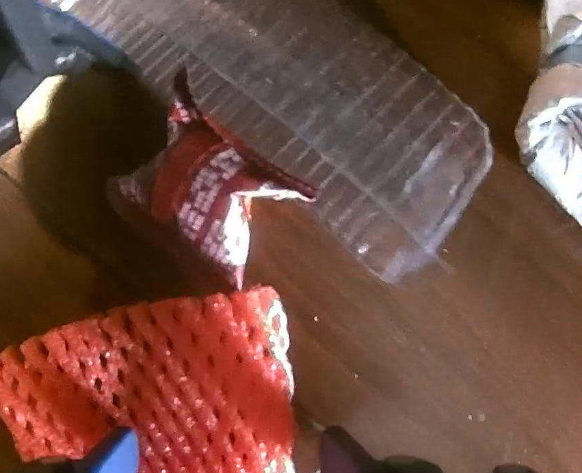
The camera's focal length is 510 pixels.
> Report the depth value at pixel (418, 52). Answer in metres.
0.181
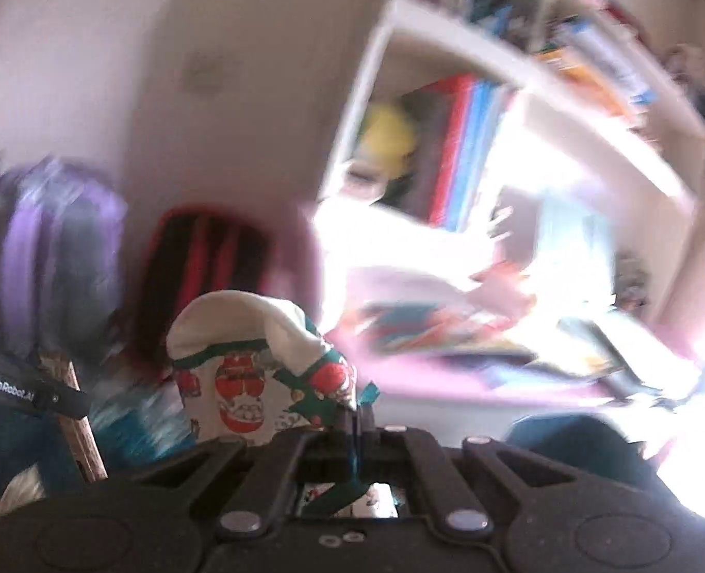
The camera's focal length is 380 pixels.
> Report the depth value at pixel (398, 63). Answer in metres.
0.700
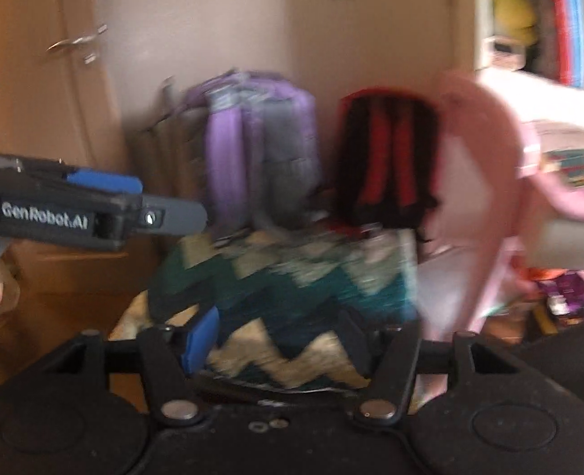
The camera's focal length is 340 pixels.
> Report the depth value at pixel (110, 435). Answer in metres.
0.044
